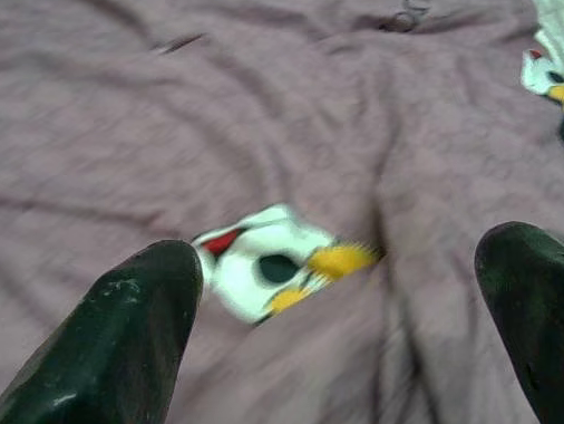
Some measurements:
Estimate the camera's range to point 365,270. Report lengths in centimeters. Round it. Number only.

19

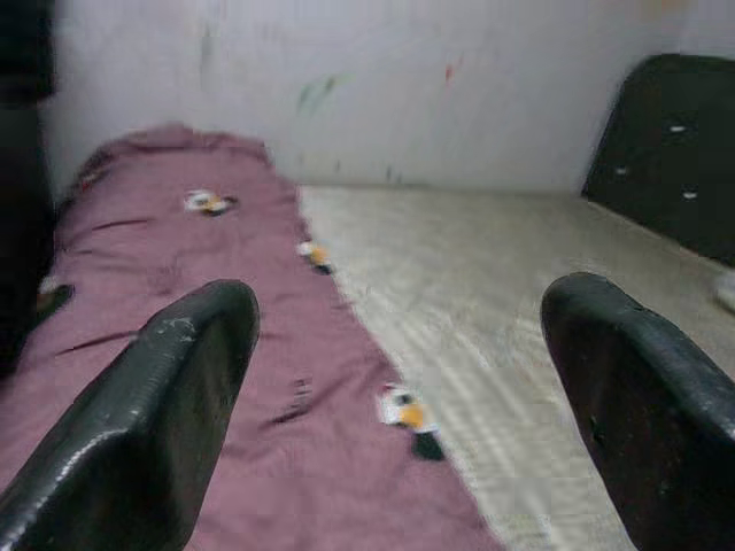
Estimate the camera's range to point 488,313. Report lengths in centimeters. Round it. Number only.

93

